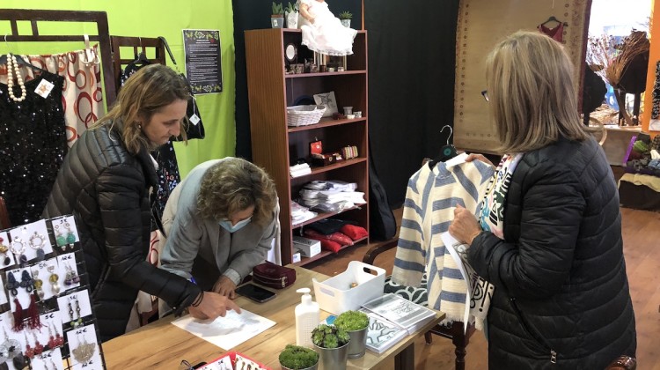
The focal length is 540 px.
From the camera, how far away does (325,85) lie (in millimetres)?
4414

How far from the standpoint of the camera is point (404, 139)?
17.6 ft

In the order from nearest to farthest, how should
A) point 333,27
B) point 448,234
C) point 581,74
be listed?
point 448,234, point 333,27, point 581,74

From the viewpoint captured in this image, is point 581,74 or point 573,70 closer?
point 573,70

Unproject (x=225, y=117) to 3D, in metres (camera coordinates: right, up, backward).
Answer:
(-0.73, 0.47, -3.79)

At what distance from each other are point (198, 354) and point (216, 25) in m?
2.59

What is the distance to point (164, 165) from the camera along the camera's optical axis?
3.05m

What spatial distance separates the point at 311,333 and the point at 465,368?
1.58 metres

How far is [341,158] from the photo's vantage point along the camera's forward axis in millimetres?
4305

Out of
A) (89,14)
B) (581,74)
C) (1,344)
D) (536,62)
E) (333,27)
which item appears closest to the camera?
(1,344)

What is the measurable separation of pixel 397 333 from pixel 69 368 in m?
0.91

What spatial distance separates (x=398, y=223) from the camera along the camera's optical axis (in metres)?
5.05

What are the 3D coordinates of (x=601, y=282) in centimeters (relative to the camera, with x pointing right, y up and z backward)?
(70, -25, -139)

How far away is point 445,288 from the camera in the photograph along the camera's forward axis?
221 centimetres

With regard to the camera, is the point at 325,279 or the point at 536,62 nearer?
the point at 536,62

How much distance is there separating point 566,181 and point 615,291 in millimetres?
377

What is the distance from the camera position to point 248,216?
76.0 inches

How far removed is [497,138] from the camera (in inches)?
56.9

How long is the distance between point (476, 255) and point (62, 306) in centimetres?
103

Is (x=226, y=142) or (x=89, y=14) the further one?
(x=226, y=142)

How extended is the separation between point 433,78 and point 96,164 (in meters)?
4.55

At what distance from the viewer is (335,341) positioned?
1.42 metres

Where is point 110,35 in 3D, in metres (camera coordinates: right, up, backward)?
(-1.18, 0.80, -2.90)
